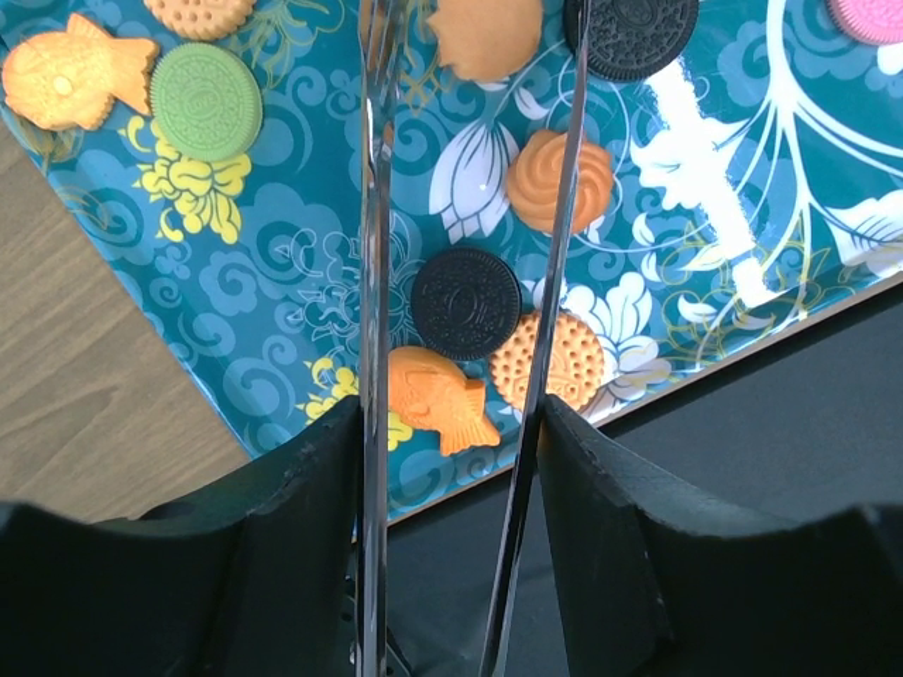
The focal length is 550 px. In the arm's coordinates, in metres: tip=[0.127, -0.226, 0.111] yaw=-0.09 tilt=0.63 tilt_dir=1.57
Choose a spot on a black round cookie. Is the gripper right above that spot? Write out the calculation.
Black round cookie: at (466, 302)
Where the gripper would land: (464, 338)
Gap right in the picture ≈ 0.001 m
Gap up in the picture ≈ 0.015 m
Picture right, in the arm's axes = (cos(yaw), sin(yaw)) = (cos(-0.09), sin(-0.09)) = (0.996, -0.090)
Picture up, in the arm's axes = (-sin(yaw), cos(yaw)) = (0.090, 0.996)
Move = gap right * picture right + gap up * picture up = 0.001 * (0.996, -0.090) + 0.015 * (0.090, 0.996) = (0.002, 0.015) m
Target = tip + move = (0.127, -0.226) + (0.002, 0.015) = (0.129, -0.211) m
Distance to move = sqrt(0.002^2 + 0.015^2) = 0.015 m
Lined up (within 0.02 m)? 0.015 < 0.02, so yes
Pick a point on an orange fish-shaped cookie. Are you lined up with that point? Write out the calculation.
Orange fish-shaped cookie: at (439, 399)
Where the gripper would land: (464, 338)
Gap right in the picture ≈ -0.012 m
Gap up in the picture ≈ -0.028 m
Picture right, in the arm's axes = (cos(yaw), sin(yaw)) = (cos(-0.09), sin(-0.09)) = (0.996, -0.090)
Picture up, in the arm's axes = (-sin(yaw), cos(yaw)) = (0.090, 0.996)
Move = gap right * picture right + gap up * picture up = -0.012 * (0.996, -0.090) + (-0.028) * (0.090, 0.996) = (-0.014, -0.027) m
Target = tip + move = (0.127, -0.226) + (-0.014, -0.027) = (0.113, -0.253) m
Distance to move = sqrt((-0.014)^2 + (-0.027)^2) = 0.030 m
Lined up (within 0.02 m)? 0.030 >= 0.02, so no
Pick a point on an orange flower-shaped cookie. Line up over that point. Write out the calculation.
Orange flower-shaped cookie: at (535, 181)
Where the gripper would land: (464, 338)
Gap right in the picture ≈ 0.028 m
Gap up in the picture ≈ 0.062 m
Picture right, in the arm's axes = (cos(yaw), sin(yaw)) = (cos(-0.09), sin(-0.09)) = (0.996, -0.090)
Picture up, in the arm's axes = (-sin(yaw), cos(yaw)) = (0.090, 0.996)
Move = gap right * picture right + gap up * picture up = 0.028 * (0.996, -0.090) + 0.062 * (0.090, 0.996) = (0.033, 0.059) m
Target = tip + move = (0.127, -0.226) + (0.033, 0.059) = (0.160, -0.167) m
Distance to move = sqrt(0.033^2 + 0.059^2) = 0.068 m
Lined up to begin with (within 0.02 m)? 0.068 >= 0.02, so no
